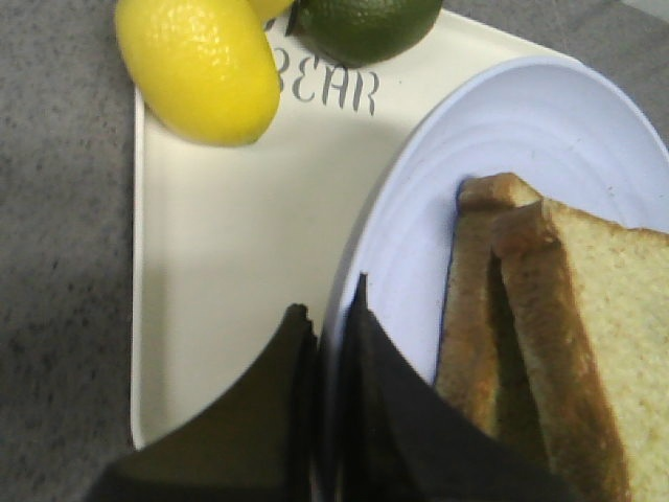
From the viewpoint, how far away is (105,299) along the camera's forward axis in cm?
20.7

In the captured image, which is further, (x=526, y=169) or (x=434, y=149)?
(x=526, y=169)

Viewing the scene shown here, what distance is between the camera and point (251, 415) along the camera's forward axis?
70 mm

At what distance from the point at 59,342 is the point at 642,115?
240mm

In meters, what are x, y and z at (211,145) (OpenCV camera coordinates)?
(-0.059, -0.039, 0.245)

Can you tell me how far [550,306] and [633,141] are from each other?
99 millimetres

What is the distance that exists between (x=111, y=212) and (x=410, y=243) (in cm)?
13.0

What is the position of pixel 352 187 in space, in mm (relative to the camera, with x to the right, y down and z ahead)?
(10, -23, 287)

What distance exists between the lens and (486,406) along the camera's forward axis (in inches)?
5.92

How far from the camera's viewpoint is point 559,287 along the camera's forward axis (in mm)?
153

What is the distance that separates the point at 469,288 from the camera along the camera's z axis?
16.9 cm

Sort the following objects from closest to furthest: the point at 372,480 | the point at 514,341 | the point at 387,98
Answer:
the point at 372,480
the point at 514,341
the point at 387,98

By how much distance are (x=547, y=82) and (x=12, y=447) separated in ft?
0.73

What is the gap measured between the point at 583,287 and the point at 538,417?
41 millimetres

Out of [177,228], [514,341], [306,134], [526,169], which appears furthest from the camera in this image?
[306,134]

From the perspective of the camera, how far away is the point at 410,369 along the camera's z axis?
0.288 feet

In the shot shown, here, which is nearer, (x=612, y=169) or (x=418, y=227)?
(x=418, y=227)

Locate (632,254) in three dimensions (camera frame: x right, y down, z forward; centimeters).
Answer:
(9.9, 0.9, 17.1)

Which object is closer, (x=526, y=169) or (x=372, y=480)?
(x=372, y=480)

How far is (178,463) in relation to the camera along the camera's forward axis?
0.06 metres

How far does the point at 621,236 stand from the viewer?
0.17 m

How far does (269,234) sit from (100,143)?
0.08m

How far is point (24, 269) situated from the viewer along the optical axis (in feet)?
0.64
